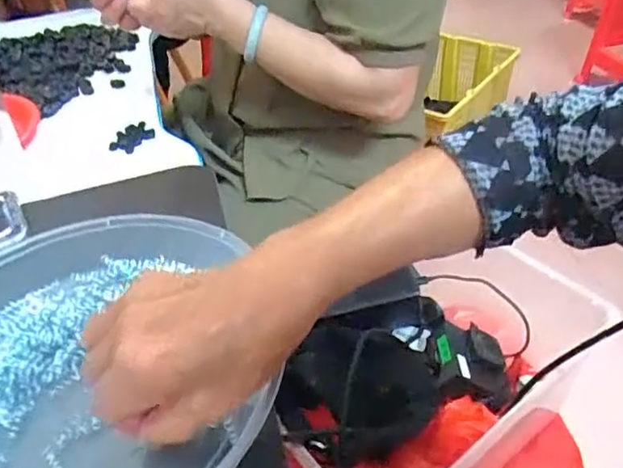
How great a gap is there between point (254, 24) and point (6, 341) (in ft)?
1.523

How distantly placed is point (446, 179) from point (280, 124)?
530 millimetres

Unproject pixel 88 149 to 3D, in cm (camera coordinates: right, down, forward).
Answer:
(-29.0, -11.1, 76.8)

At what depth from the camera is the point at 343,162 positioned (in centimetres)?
81.9

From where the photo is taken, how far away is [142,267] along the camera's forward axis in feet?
1.387

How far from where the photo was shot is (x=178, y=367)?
0.838ft

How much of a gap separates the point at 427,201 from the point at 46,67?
0.851 meters

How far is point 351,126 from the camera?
80.9 cm

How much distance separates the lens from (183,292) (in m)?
0.279

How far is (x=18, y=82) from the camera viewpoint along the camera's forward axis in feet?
3.011

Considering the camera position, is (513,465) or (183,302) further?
(513,465)

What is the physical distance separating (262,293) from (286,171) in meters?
0.548

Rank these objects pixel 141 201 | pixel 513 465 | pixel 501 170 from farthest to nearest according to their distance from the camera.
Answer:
pixel 513 465
pixel 141 201
pixel 501 170

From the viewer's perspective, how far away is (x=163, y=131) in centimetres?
77.3

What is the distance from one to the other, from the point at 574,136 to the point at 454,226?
3.14 inches

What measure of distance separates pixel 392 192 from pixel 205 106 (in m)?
0.737

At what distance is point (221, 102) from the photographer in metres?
0.972

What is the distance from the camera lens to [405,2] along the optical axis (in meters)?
0.901

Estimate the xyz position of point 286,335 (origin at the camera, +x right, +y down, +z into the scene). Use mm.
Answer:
(-11, 46, 273)

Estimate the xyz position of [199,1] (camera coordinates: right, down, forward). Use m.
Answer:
(-0.131, -0.275, 0.678)

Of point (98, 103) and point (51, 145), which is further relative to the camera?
point (98, 103)

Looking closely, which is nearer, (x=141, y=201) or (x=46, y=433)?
(x=46, y=433)

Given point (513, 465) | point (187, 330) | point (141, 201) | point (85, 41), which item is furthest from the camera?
point (85, 41)
